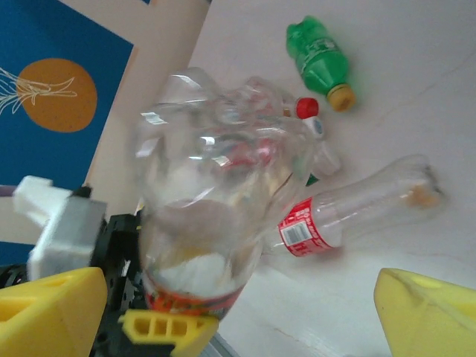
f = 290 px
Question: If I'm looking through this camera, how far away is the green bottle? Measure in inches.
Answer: Approximately 14.3 inches.

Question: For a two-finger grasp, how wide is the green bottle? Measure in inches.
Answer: roughly 2.3 inches

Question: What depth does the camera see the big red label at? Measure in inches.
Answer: It's roughly 12.3 inches from the lens.

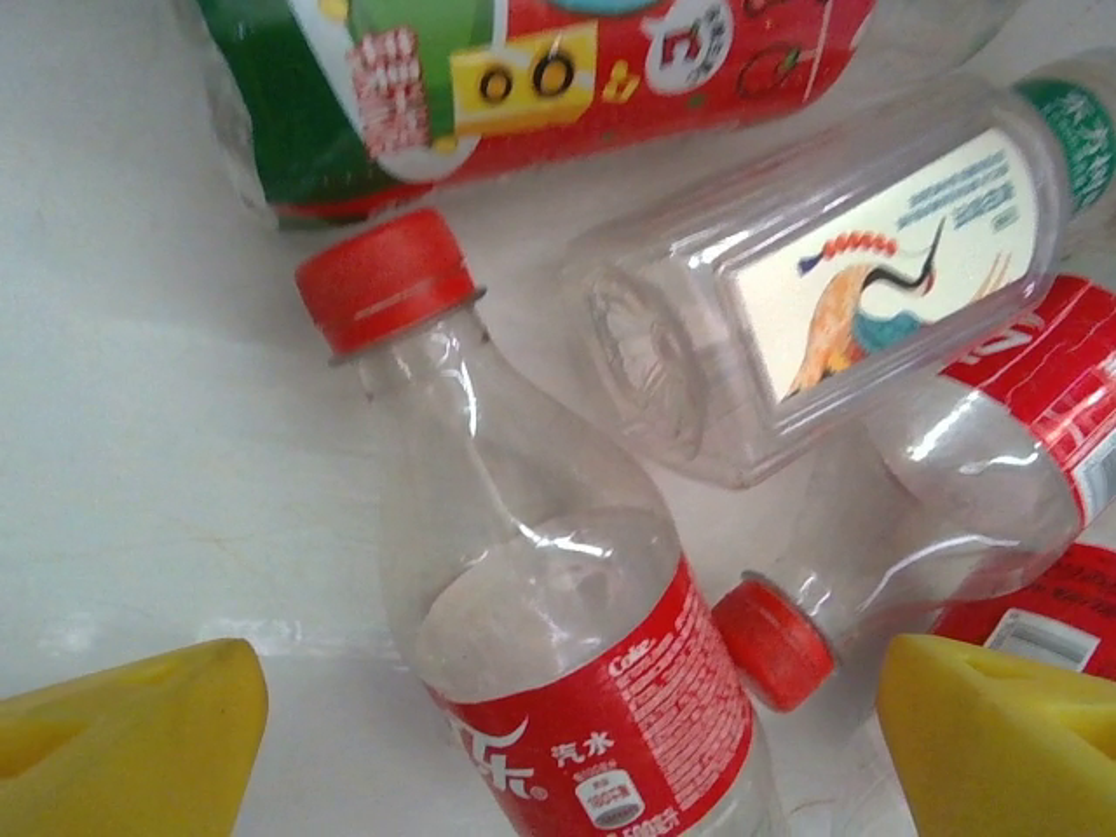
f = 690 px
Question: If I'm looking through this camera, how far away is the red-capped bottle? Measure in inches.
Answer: Approximately 4.7 inches.

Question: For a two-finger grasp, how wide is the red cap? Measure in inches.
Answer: roughly 0.7 inches

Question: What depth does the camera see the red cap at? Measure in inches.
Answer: It's roughly 4.6 inches from the lens.

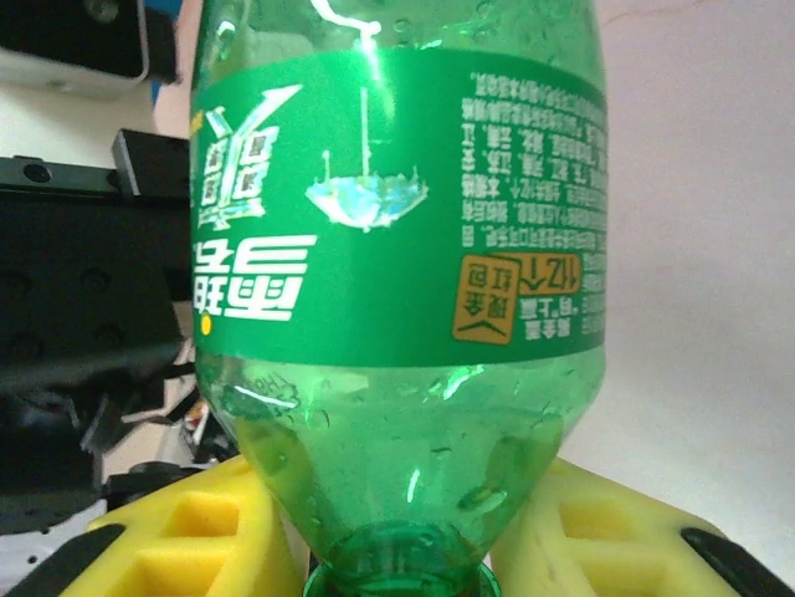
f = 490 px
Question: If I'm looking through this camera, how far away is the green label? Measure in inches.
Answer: Approximately 2.1 inches.

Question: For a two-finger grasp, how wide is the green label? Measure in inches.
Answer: roughly 1.3 inches

